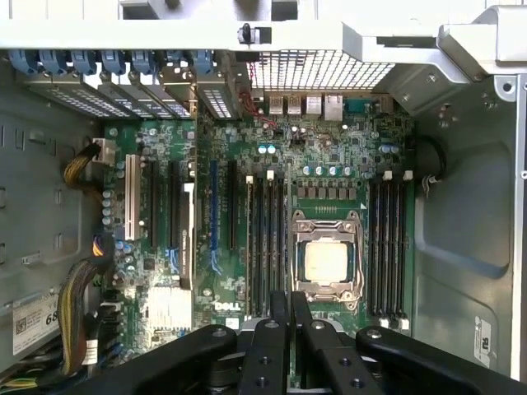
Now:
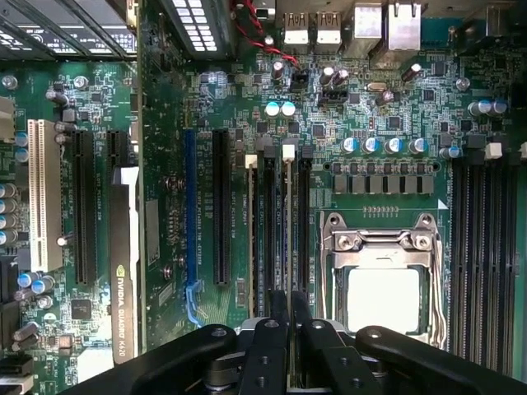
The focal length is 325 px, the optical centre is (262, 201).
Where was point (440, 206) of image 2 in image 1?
[361, 207]
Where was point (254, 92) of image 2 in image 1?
[252, 139]
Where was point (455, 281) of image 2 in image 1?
[370, 252]
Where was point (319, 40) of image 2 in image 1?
[288, 112]
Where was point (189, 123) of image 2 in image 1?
[214, 156]
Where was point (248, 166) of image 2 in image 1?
[247, 182]
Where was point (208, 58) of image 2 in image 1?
[226, 119]
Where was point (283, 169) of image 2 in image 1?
[268, 184]
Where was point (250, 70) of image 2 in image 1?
[250, 126]
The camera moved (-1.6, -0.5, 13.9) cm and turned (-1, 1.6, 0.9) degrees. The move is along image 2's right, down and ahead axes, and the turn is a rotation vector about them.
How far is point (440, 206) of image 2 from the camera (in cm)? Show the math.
Same point in image 1: (361, 207)
Lens distortion: small
Without the rotation = (361, 207) rotated by (1, -1.6, -0.9) degrees = (351, 200)
Disparity in x = 351 - 440 = -89 px
Pixels from centre = 351 - 262 = 89 px
Depth = (focal length × move right - pixels from centre × move ahead) / disparity = (325 × (-1.6) - 89 × 13.9) / (-89) = (-520 - 1237.1) / (-89) = -1757.1 / (-89) = 19.7 cm
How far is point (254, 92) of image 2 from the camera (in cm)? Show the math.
Same point in image 1: (252, 139)
Lens distortion: small
Without the rotation = (252, 139) rotated by (1, -1.6, -0.9) degrees = (242, 133)
Disparity in y = 133 - 92 = 41 px
Pixels from centre = 133 - 201 = -68 px
Depth = (focal length × move down - pixels from centre × move ahead) / disparity = (325 × (-0.5) - (-68) × 13.9) / 41 = (-162.5 - (-945.2)) / 41 = 782.7 / 41 = 19.1 cm
